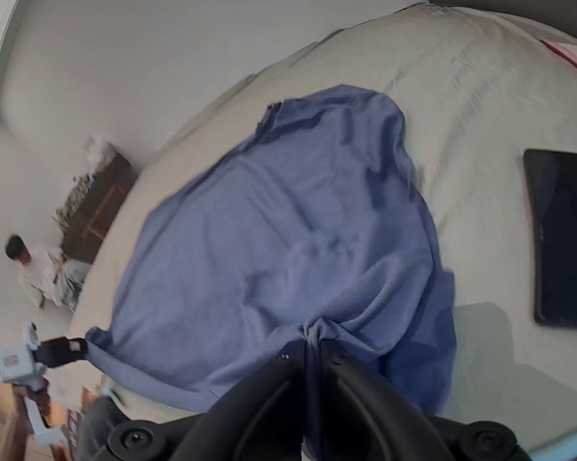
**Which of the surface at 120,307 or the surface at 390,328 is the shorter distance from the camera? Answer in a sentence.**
Out of the surface at 120,307 and the surface at 390,328, closest to the camera is the surface at 390,328.

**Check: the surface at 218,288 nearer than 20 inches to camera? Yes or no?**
Yes.

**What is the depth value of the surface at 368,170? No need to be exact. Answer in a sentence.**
The distance between the lens and the surface at 368,170 is 9 inches.

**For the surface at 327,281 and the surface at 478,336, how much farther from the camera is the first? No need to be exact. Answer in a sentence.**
Along the optical axis, the surface at 327,281 lies beyond the surface at 478,336 by 3 inches.

